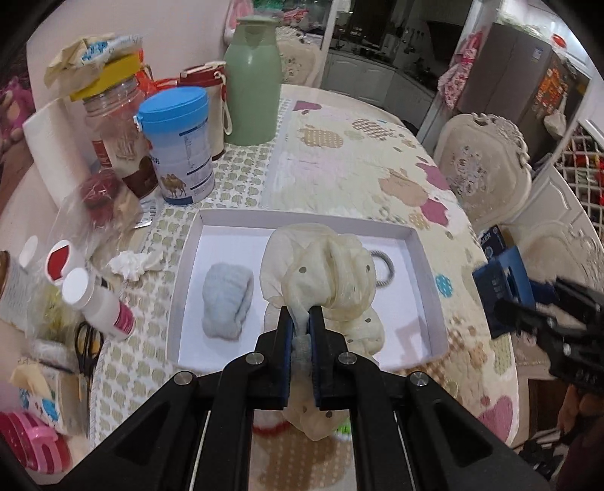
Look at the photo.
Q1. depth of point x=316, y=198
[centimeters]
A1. ~38.8 cm.

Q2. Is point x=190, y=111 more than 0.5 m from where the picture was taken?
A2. No.

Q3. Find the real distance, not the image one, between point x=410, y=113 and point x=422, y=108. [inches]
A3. ~10.1 in.

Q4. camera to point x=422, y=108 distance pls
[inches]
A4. ~72.6 in.

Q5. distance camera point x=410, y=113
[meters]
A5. ~2.084 m.

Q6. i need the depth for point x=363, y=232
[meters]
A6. ~0.350 m.

